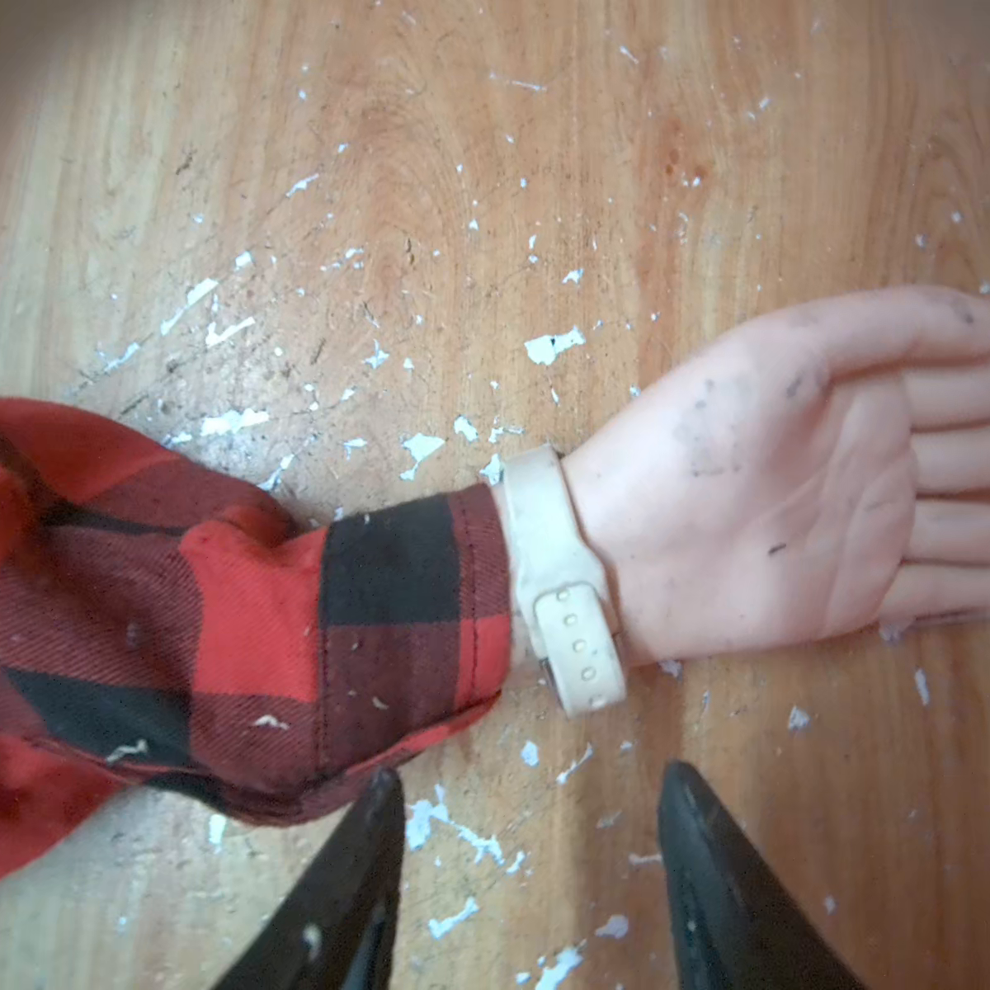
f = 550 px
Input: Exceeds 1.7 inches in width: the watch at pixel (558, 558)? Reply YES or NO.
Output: NO
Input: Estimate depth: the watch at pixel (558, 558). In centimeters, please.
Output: The watch at pixel (558, 558) sits about 12.5 centimeters away.
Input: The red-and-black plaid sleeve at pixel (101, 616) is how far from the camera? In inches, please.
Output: Looks like 4.4 inches.
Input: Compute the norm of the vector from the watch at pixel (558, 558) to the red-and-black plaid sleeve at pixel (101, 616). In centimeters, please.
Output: It's about 9.4 centimeters.
